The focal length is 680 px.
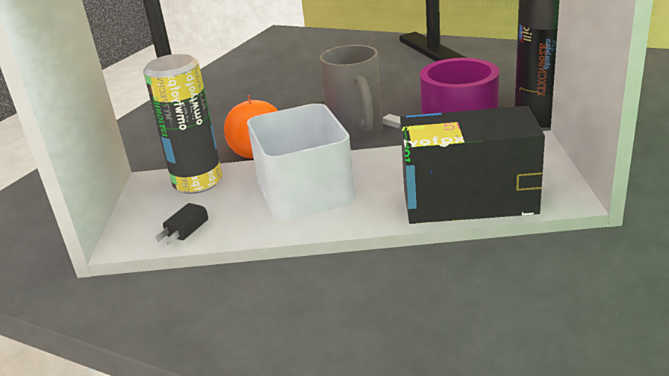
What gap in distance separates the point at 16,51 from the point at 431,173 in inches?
13.54

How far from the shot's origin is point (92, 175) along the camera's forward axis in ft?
2.116

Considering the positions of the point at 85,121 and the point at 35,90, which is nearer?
the point at 35,90

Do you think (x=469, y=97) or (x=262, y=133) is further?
(x=469, y=97)

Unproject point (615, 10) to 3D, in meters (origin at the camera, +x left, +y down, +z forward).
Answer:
(-0.222, -0.140, 0.541)

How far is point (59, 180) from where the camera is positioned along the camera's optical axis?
1.870 feet

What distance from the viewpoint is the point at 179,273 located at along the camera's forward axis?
0.608 meters

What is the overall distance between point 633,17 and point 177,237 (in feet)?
1.379

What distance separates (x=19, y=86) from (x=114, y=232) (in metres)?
0.180

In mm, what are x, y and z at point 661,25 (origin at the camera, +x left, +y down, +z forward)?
(-502, -250, 1053)

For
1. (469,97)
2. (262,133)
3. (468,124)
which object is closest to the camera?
(468,124)

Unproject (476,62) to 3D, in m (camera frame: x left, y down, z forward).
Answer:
(-0.175, -0.155, 0.844)

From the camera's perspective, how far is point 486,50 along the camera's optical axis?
39.73 inches

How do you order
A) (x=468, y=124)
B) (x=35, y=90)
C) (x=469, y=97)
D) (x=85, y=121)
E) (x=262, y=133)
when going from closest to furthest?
(x=35, y=90) < (x=468, y=124) < (x=85, y=121) < (x=262, y=133) < (x=469, y=97)

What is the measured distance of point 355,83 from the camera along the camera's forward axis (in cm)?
76.0

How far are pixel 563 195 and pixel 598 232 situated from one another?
5.0 centimetres

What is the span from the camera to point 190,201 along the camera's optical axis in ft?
2.267

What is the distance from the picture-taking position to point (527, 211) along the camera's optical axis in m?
0.607

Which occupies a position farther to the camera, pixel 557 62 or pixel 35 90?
pixel 557 62

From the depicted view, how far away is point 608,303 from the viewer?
1.709ft

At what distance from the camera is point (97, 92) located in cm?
67.8

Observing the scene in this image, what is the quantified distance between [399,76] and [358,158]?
26.2cm

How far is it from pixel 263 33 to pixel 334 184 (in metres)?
0.618
